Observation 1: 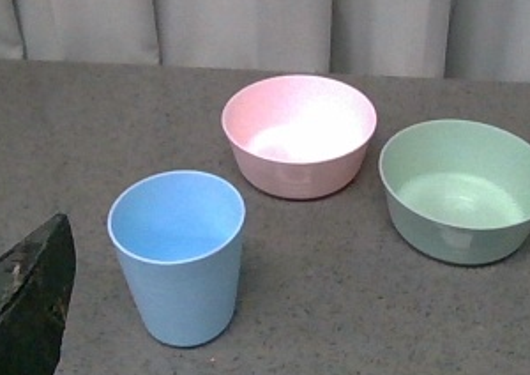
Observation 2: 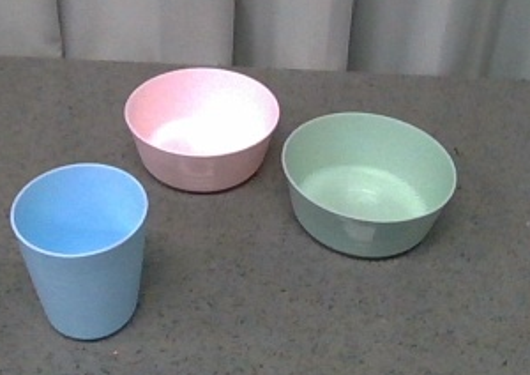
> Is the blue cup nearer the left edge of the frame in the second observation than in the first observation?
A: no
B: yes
B
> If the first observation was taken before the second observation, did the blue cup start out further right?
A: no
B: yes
B
